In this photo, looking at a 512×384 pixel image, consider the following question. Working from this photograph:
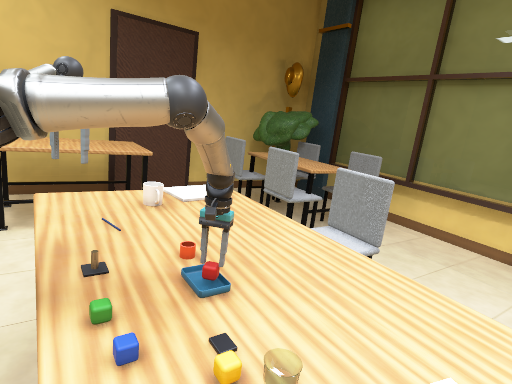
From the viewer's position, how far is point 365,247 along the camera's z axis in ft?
6.805

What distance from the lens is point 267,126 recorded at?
187.00 inches

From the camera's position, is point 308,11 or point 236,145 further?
point 308,11

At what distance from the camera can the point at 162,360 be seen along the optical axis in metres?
0.578

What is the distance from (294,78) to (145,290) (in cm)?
472.4

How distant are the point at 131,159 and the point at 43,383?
401.2 centimetres

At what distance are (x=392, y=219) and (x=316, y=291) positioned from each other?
12.854ft

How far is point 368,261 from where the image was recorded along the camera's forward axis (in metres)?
1.125

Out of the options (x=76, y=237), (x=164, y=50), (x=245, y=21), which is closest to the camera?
(x=76, y=237)

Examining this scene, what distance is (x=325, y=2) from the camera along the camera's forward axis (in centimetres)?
528.5

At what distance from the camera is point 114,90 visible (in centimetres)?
48.5

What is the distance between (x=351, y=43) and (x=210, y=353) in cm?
508.5

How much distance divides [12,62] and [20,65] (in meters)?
0.070

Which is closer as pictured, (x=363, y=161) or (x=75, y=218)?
(x=75, y=218)

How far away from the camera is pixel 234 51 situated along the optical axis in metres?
4.722

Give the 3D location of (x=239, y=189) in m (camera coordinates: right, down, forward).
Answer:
(-0.206, -0.031, 4.002)

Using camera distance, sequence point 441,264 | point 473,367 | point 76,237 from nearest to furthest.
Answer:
point 473,367
point 76,237
point 441,264

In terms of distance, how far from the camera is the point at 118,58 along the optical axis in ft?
12.622

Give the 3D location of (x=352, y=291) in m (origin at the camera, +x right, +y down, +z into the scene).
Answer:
(0.272, 0.281, 0.904)

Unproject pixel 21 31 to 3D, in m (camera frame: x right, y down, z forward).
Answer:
(-2.450, -1.677, 3.350)

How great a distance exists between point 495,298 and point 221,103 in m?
3.970

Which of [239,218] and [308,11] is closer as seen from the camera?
[239,218]

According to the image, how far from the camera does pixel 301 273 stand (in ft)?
3.199
